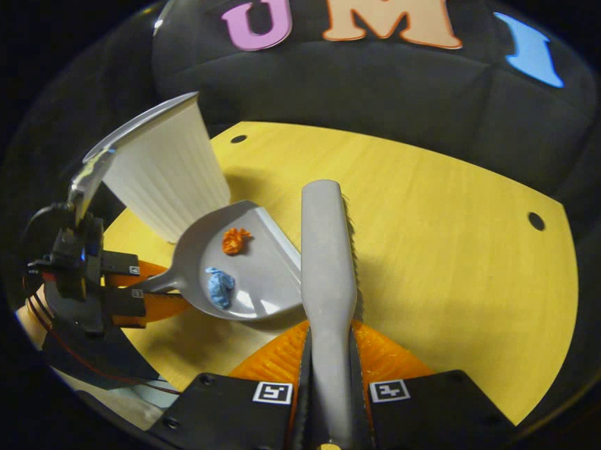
Q1. From this vantage point, how far off is the dustpan @ (258, 282) (millimeters)? Answer in JSON.
A1. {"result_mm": 286}

Q2. The dustpan @ (258, 282) and the broom @ (327, 268): distance (millimeters)? Answer in JSON.
A2. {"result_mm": 184}

Q3. What depth would a depth sensor at the camera report for the spot at (346, 147) (millimeters)? Answer in JSON.
A3. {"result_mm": 465}

Q4. Find the distance between the broom @ (327, 268) and the camera. Use millimeters. Answer in JSON.
A4. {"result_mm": 125}

Q5. Estimate the distance from the camera to the spot at (504, 239). Use millimeters. Answer in JSON.
A5. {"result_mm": 241}

